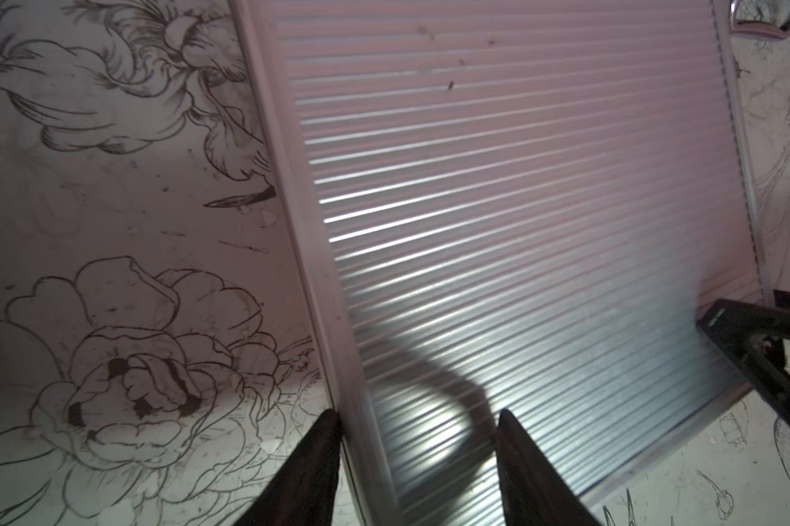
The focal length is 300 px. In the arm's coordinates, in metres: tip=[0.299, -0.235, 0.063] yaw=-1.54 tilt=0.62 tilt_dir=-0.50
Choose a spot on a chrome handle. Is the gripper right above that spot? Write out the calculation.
Chrome handle: pixel (752, 29)
Where the gripper would land: (418, 425)
Gap right in the picture ≈ 0.295 m
Gap up in the picture ≈ 0.226 m
Picture right, in the arm's axes = (cos(yaw), sin(yaw)) = (cos(-1.54), sin(-1.54)) = (0.031, -1.000)
Picture up, in the arm's axes = (-sin(yaw), cos(yaw)) = (1.000, 0.031)
Move = gap right × picture right + gap up × picture up = 0.295 × (0.031, -1.000) + 0.226 × (1.000, 0.031) = (0.235, -0.288) m
Goal = tip + move = (0.299, -0.235) + (0.235, -0.288) = (0.534, -0.523) m
Distance to move = √(0.235² + (-0.288)²) = 0.372 m
Lined up (within 0.02 m)? 0.372 ≥ 0.02, so no
